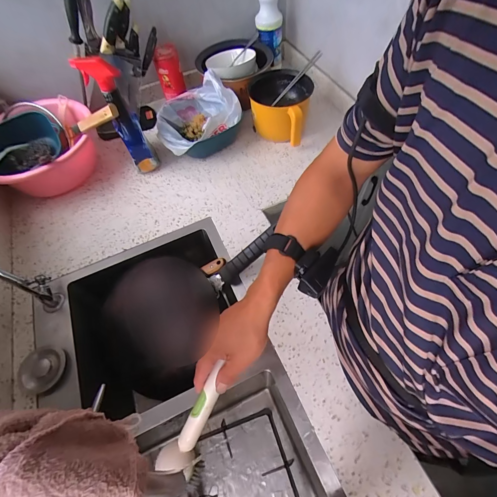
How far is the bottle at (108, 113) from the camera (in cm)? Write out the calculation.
Opposite edges: (92, 55), (143, 172)
Real span ≈ 30.3 cm
Span in the image = √((143 − 92)² + (172 − 55)²) = 128 px
Focal length ≈ 280 px
Depth = focal length × real span ÷ span in the image = 280 × 30.3 ÷ 128 = 66.3 cm
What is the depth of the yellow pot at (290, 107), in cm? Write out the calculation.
Opposite edges: (281, 68), (281, 143)
Real span ≈ 20.8 cm
Span in the image = 143 − 68 = 75 px
Depth = focal length × real span ÷ span in the image = 280 × 20.8 ÷ 75 = 77.7 cm
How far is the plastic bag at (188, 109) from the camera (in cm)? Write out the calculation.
Opposite edges: (165, 146), (235, 94)
Real span ≈ 23.5 cm
Span in the image = √((235 − 165)² + (146 − 94)²) = 87 px
Depth = focal length × real span ÷ span in the image = 280 × 23.5 ÷ 87 = 75.6 cm
